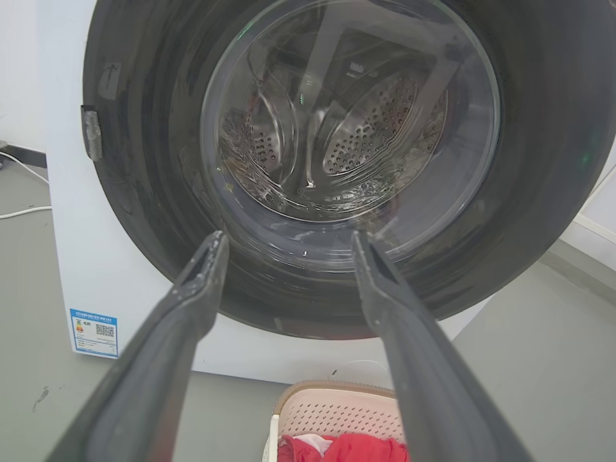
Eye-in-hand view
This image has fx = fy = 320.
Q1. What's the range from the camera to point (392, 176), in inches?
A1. It's about 16.0 in away.

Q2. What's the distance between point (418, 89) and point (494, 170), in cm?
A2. Estimated: 11.8 cm.

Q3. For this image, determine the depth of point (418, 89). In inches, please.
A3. The depth is 12.9 in.

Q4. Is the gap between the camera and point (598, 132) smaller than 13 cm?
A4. Nope

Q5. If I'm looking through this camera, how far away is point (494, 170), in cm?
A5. 33.2 cm, roughly.

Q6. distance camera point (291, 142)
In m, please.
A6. Point (291, 142) sits about 0.377 m away.

